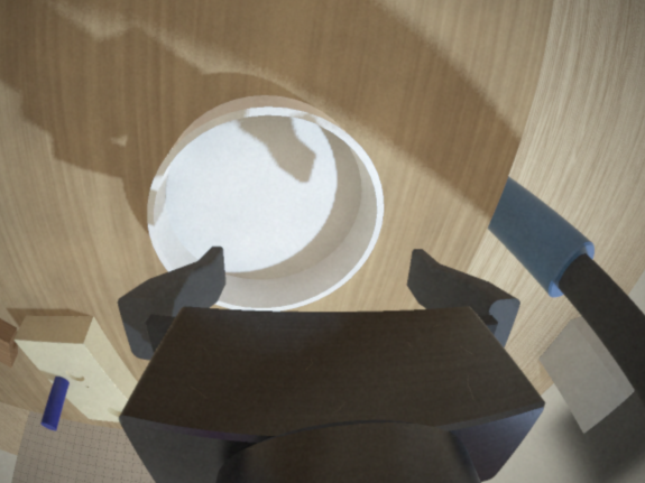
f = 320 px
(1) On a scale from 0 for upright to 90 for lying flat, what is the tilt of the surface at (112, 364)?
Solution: 0°
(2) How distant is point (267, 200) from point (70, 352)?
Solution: 22.6 centimetres
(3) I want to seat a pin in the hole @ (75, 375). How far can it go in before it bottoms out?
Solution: 0.4 centimetres
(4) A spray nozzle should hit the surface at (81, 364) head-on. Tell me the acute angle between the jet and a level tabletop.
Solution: 90°
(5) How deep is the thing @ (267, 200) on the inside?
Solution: 2.9 centimetres
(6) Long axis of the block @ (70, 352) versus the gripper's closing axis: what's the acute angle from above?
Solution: 89°
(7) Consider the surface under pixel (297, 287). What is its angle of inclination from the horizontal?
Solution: 90°
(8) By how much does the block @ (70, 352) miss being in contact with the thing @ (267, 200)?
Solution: 12.8 centimetres
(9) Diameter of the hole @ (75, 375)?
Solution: 2.1 centimetres
